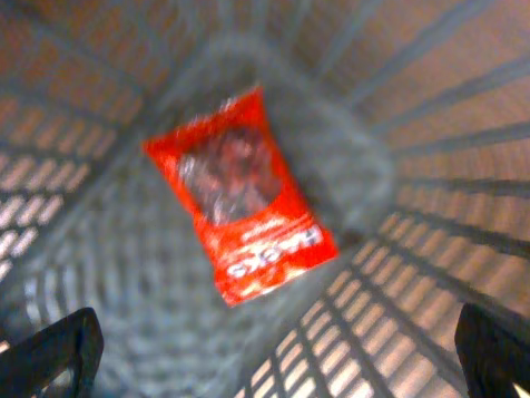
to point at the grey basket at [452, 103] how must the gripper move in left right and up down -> 0.10 meters right and 0.03 meters up
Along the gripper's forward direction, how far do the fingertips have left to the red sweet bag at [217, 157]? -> about 0.22 meters
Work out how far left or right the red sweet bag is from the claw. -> 0.05 meters left
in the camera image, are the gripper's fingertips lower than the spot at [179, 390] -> no
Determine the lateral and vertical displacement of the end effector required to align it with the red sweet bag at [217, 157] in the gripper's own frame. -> 0.05 meters left and 0.03 meters down
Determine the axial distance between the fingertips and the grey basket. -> about 0.14 meters
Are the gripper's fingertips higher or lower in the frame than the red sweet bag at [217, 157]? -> lower
